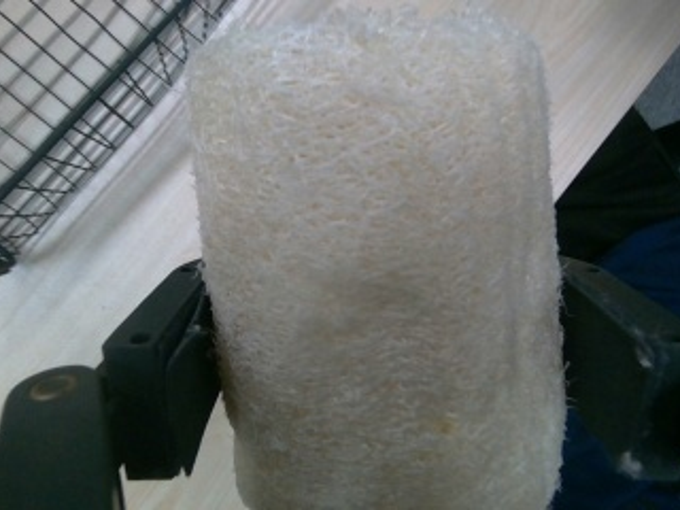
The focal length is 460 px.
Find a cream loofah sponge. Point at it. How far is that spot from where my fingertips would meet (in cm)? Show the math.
Where the fingertips would meet: pixel (379, 285), depth ≈ 11.4 cm
Cream loofah sponge: pixel (379, 256), depth ≈ 6.4 cm
Forward = object depth - fingertip depth = 6.4 - 11.4 = -5.0 cm
Right of the fingertips ≈ -0.4 cm
Down from the fingertips ≈ -0.7 cm
Distance = √(forward² + right² + down²) = √((-5.0)² + (-0.4)² + (-0.7)²) = 5.1 cm
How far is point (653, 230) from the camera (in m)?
0.339
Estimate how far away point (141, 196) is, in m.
0.227
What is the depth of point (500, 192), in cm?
6.6
